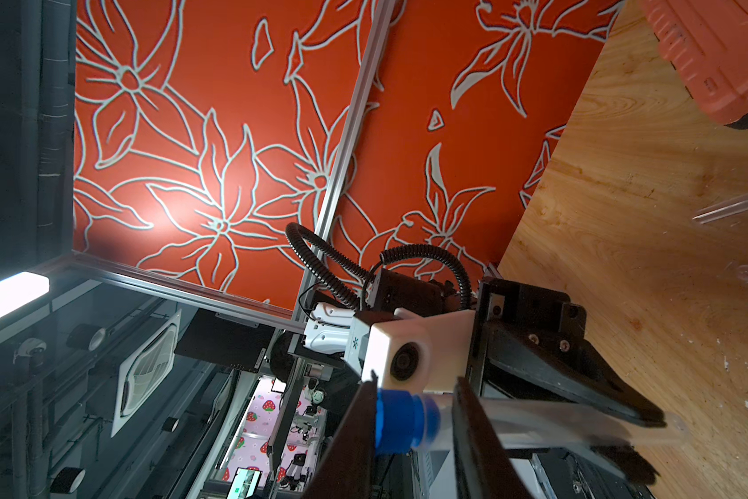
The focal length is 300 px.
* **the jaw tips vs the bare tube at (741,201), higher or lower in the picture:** lower
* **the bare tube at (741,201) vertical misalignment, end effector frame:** down: 0.9 in
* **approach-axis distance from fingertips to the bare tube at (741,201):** 8.3 in
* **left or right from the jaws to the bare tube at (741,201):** right
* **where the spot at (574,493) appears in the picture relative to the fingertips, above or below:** below
